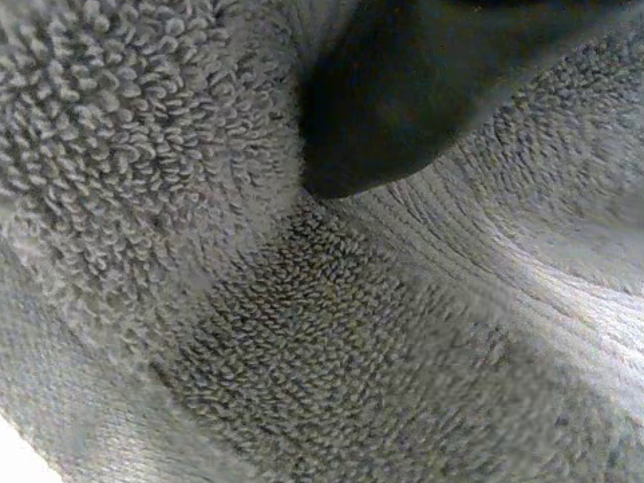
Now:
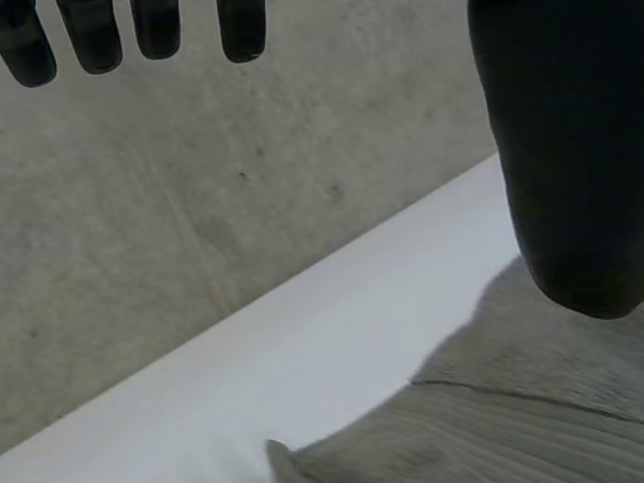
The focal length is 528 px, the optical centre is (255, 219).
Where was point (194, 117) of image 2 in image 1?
out of view
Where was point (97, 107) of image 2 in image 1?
out of view
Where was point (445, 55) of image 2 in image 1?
out of view
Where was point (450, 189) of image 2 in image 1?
out of view
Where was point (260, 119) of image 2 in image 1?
out of view
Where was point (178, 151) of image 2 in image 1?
out of view
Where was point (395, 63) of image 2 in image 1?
out of view
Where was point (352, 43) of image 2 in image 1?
out of view
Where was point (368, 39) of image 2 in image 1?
out of view
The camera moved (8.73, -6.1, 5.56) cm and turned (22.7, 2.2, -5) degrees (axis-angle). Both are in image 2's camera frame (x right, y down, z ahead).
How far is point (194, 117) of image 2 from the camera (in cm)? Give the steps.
Match in image 1: out of view, so can't triangulate
Depth by eye: about 66.2 cm
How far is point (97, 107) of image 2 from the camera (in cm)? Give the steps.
Match in image 1: out of view, so can't triangulate
Depth by eye: about 62.1 cm
